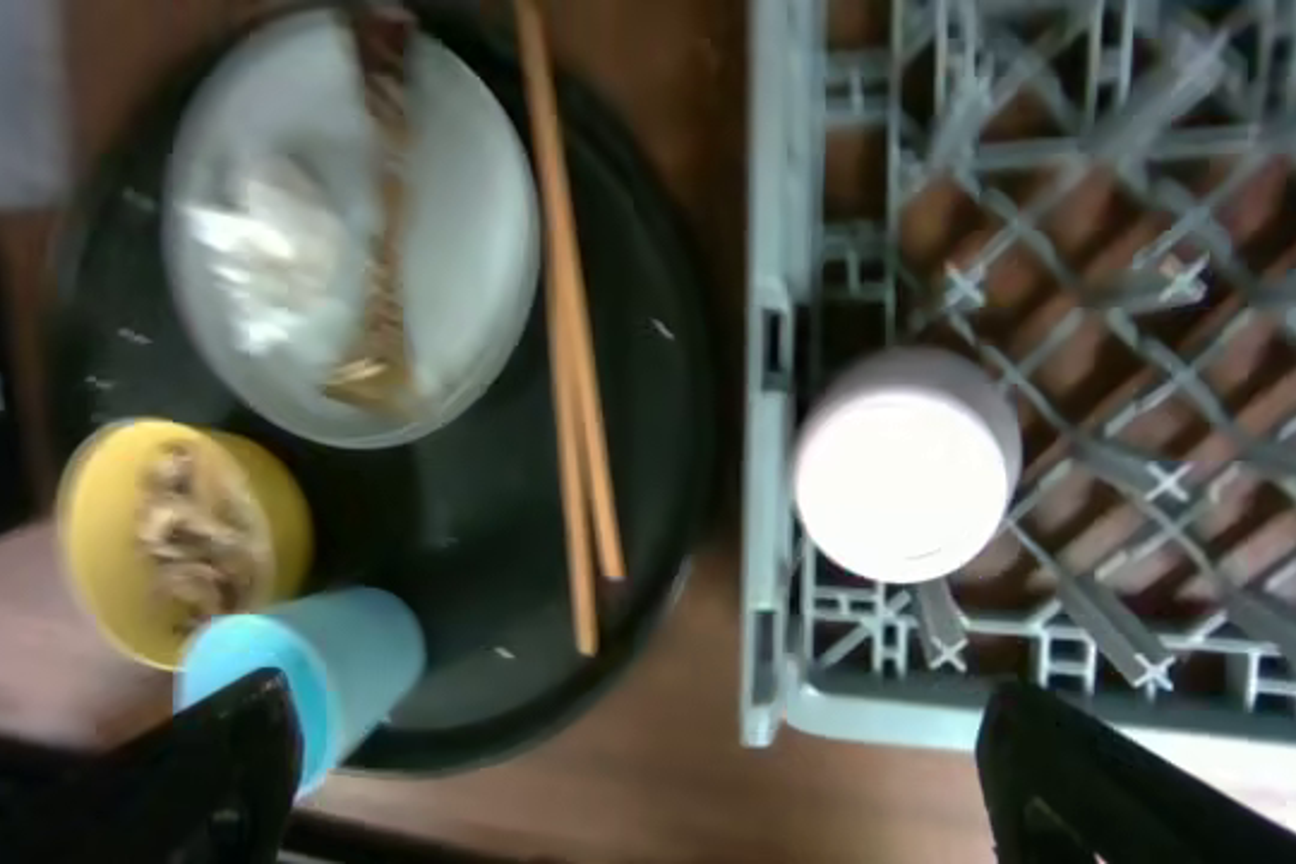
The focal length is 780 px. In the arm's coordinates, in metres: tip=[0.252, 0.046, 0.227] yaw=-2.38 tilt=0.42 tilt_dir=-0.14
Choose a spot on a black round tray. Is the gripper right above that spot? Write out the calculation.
Black round tray: pixel (438, 529)
Where the gripper would land: (754, 501)
Error right in the image ≈ -0.161 m
Error up in the image ≈ -0.043 m
Image right, in the arm's axes = (cos(yaw), sin(yaw)) = (cos(-2.38), sin(-2.38)) = (-0.724, -0.690)
Image up, in the arm's axes = (-sin(yaw), cos(yaw)) = (0.690, -0.724)
Move = error right × image right + error up × image up = -0.161 × (-0.724, -0.690) + (-0.043) × (0.690, -0.724) = (0.087, 0.142) m
New position = tip + move = (0.252, 0.046) + (0.087, 0.142) = (0.339, 0.188) m
Distance to move = √(0.087² + 0.142²) = 0.167 m
Lined up (within 0.02 m)? 0.167 ≥ 0.02, so no
